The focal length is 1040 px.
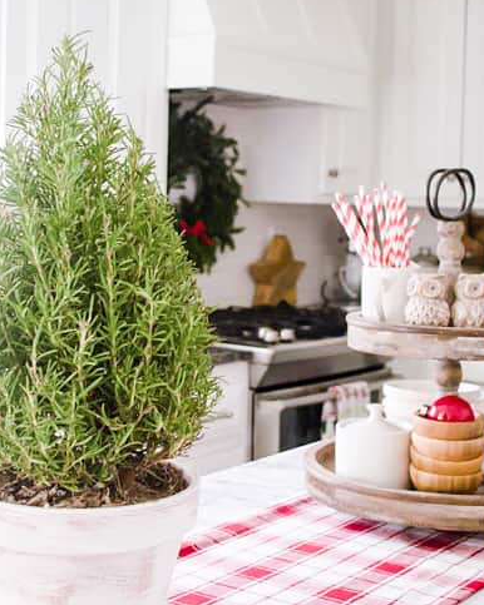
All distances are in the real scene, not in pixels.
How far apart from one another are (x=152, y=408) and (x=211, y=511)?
59cm

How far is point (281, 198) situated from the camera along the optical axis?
391 centimetres

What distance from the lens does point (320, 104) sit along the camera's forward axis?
372 centimetres

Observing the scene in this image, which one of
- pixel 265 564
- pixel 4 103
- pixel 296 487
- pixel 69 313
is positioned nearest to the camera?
pixel 69 313

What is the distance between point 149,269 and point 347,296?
359 cm

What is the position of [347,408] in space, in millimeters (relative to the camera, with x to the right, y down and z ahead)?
(349, 350, 3432)

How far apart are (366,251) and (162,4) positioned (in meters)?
1.96

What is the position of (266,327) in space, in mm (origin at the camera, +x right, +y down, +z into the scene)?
(81, 83, 3462)

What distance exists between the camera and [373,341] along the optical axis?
135 centimetres

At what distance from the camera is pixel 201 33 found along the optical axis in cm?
311

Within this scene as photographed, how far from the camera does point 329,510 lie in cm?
139

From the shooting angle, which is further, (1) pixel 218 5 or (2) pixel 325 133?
(2) pixel 325 133

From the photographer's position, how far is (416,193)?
398cm

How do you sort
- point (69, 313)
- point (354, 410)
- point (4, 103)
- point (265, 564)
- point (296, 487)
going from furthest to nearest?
point (354, 410) > point (4, 103) > point (296, 487) > point (265, 564) > point (69, 313)

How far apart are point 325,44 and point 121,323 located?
2.95 meters

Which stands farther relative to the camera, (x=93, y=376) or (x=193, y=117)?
(x=193, y=117)

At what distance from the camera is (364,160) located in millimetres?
3999

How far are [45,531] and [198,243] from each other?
2.90 meters

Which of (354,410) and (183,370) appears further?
(354,410)

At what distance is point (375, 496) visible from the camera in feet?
4.21

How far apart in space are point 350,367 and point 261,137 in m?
0.99

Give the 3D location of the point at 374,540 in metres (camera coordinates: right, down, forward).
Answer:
(0.16, 0.29, 1.28)

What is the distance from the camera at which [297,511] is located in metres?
1.38
